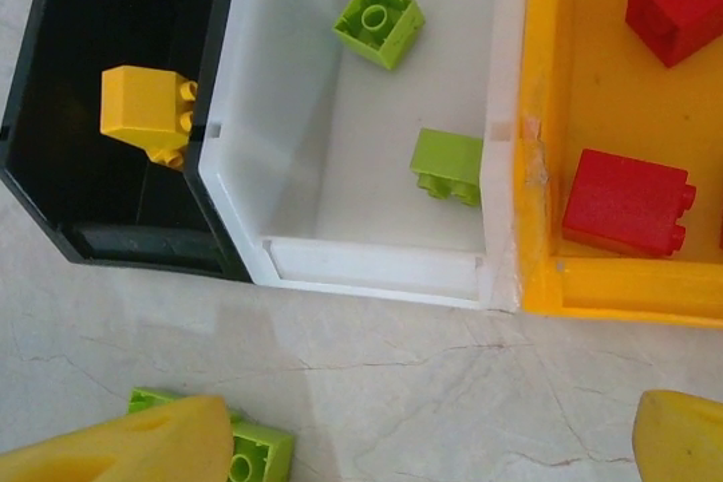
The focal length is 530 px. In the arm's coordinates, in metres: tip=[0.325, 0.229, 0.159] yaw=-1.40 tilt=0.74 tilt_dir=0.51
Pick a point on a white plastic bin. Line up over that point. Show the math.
White plastic bin: at (376, 267)
Where the gripper would land: (527, 377)
Error right in the picture ≈ -0.052 m
Error up in the picture ≈ 0.045 m
Picture right, in the arm's axes = (cos(yaw), sin(yaw)) = (cos(-1.40), sin(-1.40)) = (0.170, -0.985)
Picture up, in the arm's axes = (-sin(yaw), cos(yaw)) = (0.985, 0.170)
Move = error right × picture right + error up × picture up = -0.052 × (0.170, -0.985) + 0.045 × (0.985, 0.170) = (0.035, 0.059) m
Goal = tip + move = (0.325, 0.229) + (0.035, 0.059) = (0.360, 0.288) m
Length of the move = √(0.035² + 0.059²) = 0.069 m
Already lined up (within 0.02 m)? 0.069 ≥ 0.02, so no
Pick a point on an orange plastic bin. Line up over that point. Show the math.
Orange plastic bin: at (670, 297)
Where the gripper would land: (527, 377)
Error right in the picture ≈ 0.056 m
Error up in the picture ≈ 0.029 m
Picture right, in the arm's axes = (cos(yaw), sin(yaw)) = (cos(-1.40), sin(-1.40)) = (0.170, -0.985)
Picture up, in the arm's axes = (-sin(yaw), cos(yaw)) = (0.985, 0.170)
Move = error right × picture right + error up × picture up = 0.056 × (0.170, -0.985) + 0.029 × (0.985, 0.170) = (0.038, -0.050) m
Goal = tip + move = (0.325, 0.229) + (0.038, -0.050) = (0.363, 0.179) m
Length of the move = √(0.038² + (-0.050)²) = 0.063 m
Already lined up (within 0.02 m)? 0.063 ≥ 0.02, so no
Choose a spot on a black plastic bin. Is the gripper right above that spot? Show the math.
Black plastic bin: at (81, 233)
Where the gripper would land: (527, 377)
Error right in the picture ≈ -0.216 m
Error up in the picture ≈ 0.070 m
Picture right, in the arm's axes = (cos(yaw), sin(yaw)) = (cos(-1.40), sin(-1.40)) = (0.170, -0.985)
Picture up, in the arm's axes = (-sin(yaw), cos(yaw)) = (0.985, 0.170)
Move = error right × picture right + error up × picture up = -0.216 × (0.170, -0.985) + 0.070 × (0.985, 0.170) = (0.032, 0.225) m
Goal = tip + move = (0.325, 0.229) + (0.032, 0.225) = (0.357, 0.454) m
Length of the move = √(0.032² + 0.225²) = 0.227 m
Lined up (within 0.02 m)? 0.227 ≥ 0.02, so no
